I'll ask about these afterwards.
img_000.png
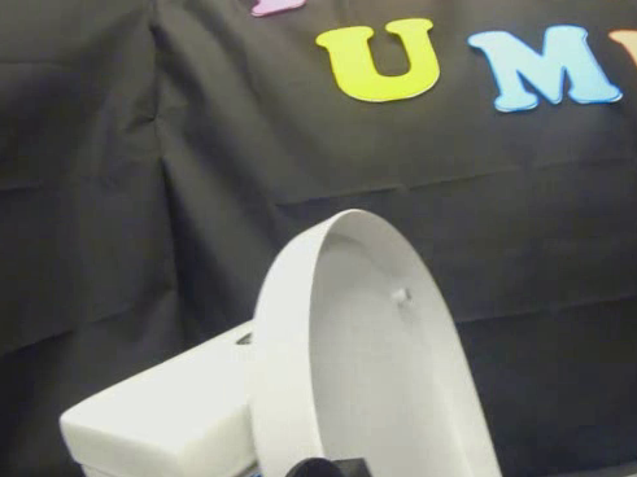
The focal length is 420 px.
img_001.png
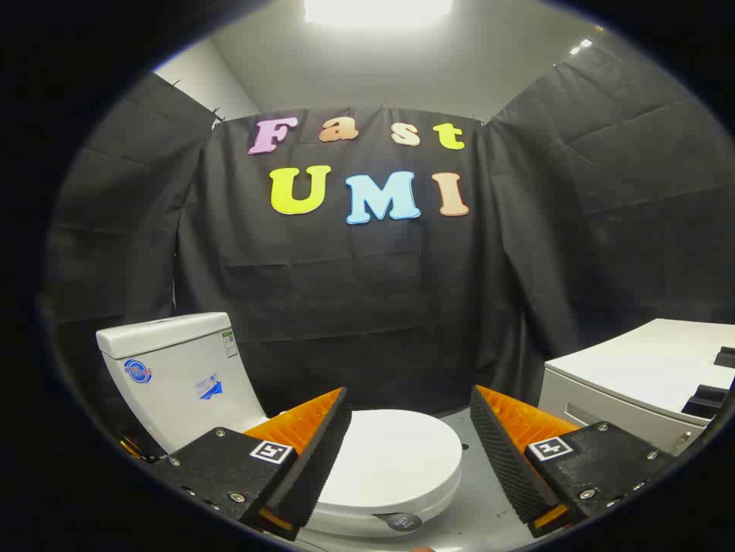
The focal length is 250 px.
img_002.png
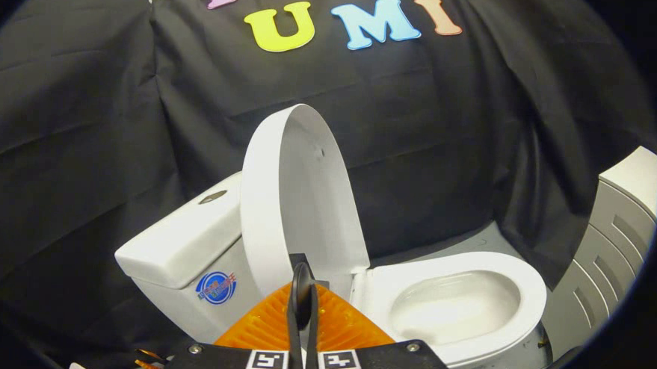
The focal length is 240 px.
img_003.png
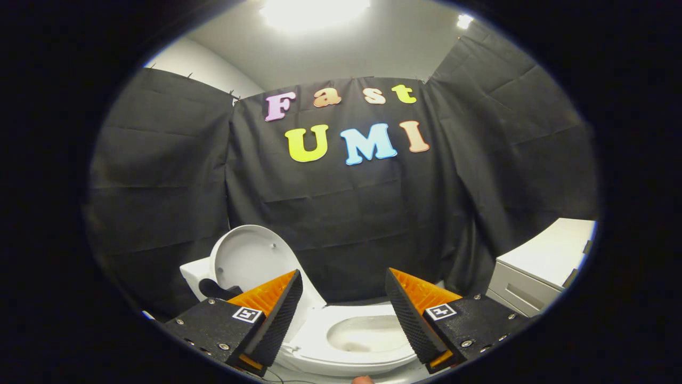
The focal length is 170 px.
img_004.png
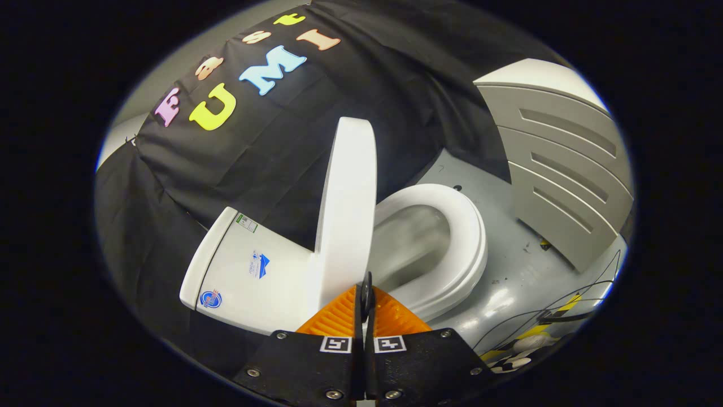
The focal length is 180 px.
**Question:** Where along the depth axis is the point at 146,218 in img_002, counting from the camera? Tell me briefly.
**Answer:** Depth: 77 centimetres.

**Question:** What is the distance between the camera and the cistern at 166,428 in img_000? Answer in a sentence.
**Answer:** I'd estimate 15 centimetres.

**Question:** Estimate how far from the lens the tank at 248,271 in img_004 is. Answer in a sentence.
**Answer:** The depth is 36 centimetres.

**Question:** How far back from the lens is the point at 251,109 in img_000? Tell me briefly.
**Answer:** Roughly 118 centimetres from the viewpoint.

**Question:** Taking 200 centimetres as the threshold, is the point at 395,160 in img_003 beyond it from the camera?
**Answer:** Nope

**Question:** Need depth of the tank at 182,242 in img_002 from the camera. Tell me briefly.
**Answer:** Around 18 centimetres.

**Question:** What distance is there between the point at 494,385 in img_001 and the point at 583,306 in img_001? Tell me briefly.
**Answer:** 72 centimetres

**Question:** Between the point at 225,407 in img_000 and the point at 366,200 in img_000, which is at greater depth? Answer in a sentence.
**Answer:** The point at 366,200 in img_000 is the farther one.

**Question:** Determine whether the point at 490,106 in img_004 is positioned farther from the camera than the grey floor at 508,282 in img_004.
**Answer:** Nope

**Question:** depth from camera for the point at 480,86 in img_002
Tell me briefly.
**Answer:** Looks like 103 centimetres.

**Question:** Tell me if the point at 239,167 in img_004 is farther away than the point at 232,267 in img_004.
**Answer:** Yep

